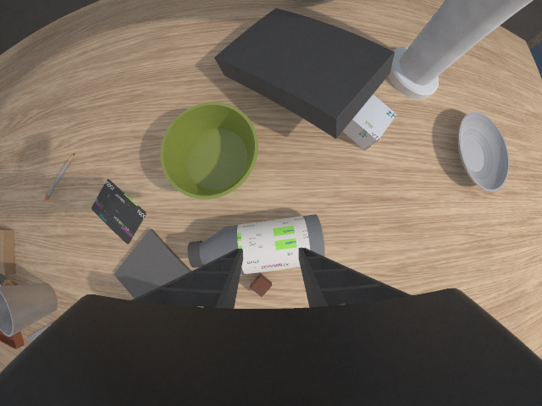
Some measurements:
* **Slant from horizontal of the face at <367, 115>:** 0 degrees
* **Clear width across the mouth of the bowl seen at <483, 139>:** 12 centimeters
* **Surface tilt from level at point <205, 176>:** 0 degrees
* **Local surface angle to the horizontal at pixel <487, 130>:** 45 degrees
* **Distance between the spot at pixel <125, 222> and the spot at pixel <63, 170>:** 15 centimeters
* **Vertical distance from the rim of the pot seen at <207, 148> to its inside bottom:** 5 centimeters
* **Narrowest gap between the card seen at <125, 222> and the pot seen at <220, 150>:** 7 centimeters
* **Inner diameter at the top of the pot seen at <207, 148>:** 10 centimeters
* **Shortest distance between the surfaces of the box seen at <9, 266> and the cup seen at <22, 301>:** 8 centimeters
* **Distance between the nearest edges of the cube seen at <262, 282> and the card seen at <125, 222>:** 16 centimeters
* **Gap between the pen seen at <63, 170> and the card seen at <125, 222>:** 8 centimeters
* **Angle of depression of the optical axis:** 86 degrees
